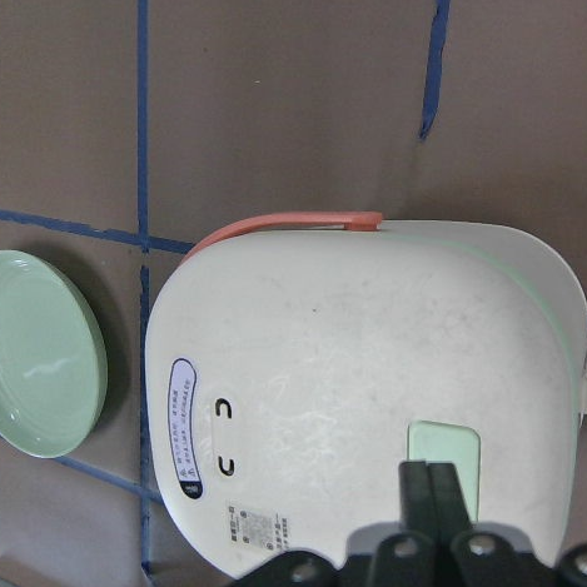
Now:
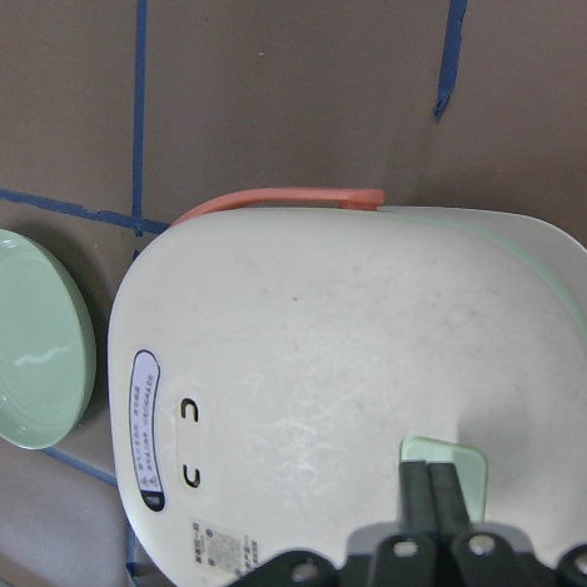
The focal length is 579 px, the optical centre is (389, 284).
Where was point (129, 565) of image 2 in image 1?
[144, 564]
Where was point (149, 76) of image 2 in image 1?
[151, 104]
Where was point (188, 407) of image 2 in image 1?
[222, 406]
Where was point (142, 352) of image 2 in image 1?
[179, 360]
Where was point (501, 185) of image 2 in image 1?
[482, 198]
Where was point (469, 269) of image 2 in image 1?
[460, 281]
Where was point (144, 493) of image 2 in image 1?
[183, 484]
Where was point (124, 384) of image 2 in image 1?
[162, 389]
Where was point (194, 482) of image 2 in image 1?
[229, 471]
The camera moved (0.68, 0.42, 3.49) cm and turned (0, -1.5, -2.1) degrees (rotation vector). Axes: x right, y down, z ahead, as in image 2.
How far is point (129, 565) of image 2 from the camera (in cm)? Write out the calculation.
In image 1: (144, 564)
Lens distortion: small
Corrected for the turn = (144, 564) rotated by (0, 1.5, 2.1) degrees = (152, 552)
Disparity in x = 152 - 129 = 23 px
Pixels from centre = 152 - 389 = -237 px
Depth = (focal length * move right - pixels from centre * move ahead) / disparity = (579 * 0.68 - (-237) * 3.49) / 23 = (393.72 - (-827.13)) / 23 = 1220.85 / 23 = 53.1 cm
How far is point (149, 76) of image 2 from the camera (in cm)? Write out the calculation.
In image 1: (151, 104)
Lens distortion: small
Corrected for the turn = (151, 104) rotated by (0, 1.5, 2.1) degrees = (175, 98)
Disparity in x = 175 - 149 = 26 px
Pixels from centre = 175 - 389 = -214 px
Depth = (focal length * move right - pixels from centre * move ahead) / disparity = (579 * 0.68 - (-214) * 3.49) / 26 = (393.72 - (-746.86)) / 26 = 1140.58 / 26 = 43.9 cm
